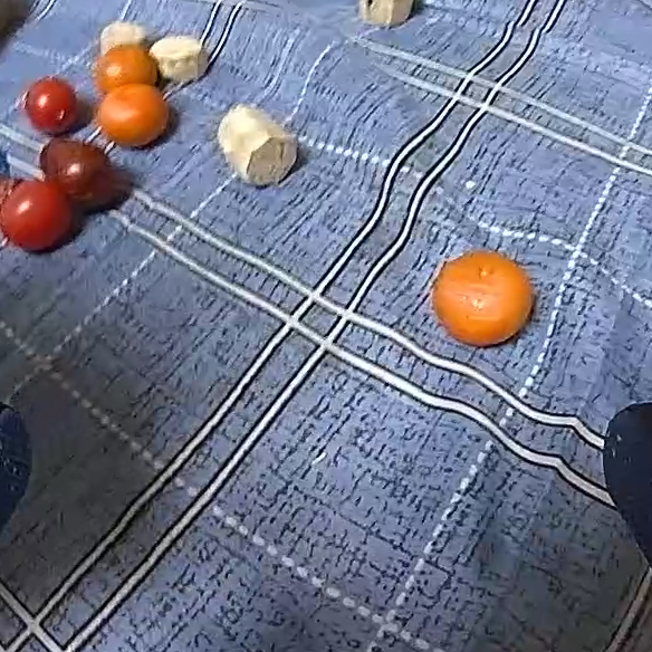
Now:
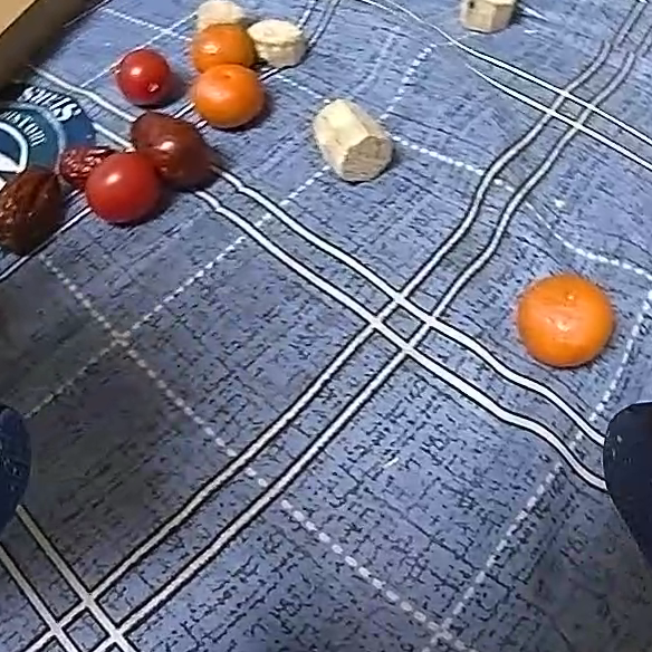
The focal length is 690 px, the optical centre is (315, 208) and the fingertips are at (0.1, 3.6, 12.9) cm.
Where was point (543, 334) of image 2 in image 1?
[459, 313]
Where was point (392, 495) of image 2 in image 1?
[322, 491]
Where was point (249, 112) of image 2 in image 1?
[154, 129]
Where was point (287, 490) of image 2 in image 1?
[217, 497]
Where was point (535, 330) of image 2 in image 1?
[451, 310]
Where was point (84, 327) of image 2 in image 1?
[8, 356]
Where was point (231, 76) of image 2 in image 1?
[134, 95]
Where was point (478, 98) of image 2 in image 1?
[380, 91]
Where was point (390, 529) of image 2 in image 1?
[324, 526]
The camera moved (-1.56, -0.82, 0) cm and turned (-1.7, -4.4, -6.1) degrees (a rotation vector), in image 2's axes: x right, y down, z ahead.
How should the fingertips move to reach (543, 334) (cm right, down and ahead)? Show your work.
Same point in image 1: (459, 313)
Lens distortion: too large to triangulate
Estimated depth ≈ 22.5 cm
Right of the camera ≈ 7.8 cm
Down from the camera ≈ 4.3 cm
Offset = (right, down, depth) − fingertips = (7.8, 4.3, 22.5) − (0.1, 3.6, 12.9) = (7.7, 0.7, 9.6) cm
If I closed now, would that point be between the fingertips? no
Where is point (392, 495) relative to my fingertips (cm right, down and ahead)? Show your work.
Same point in image 1: (322, 491)
Lens distortion: too large to triangulate
Estimated depth ≈ 20.6 cm
Right of the camera ≈ 2.5 cm
Down from the camera ≈ 9.2 cm
Offset = (right, down, depth) − fingertips = (2.5, 9.2, 20.6) − (0.1, 3.6, 12.9) = (2.4, 5.6, 7.7) cm
If I closed now, would that point be between the fingertips? no
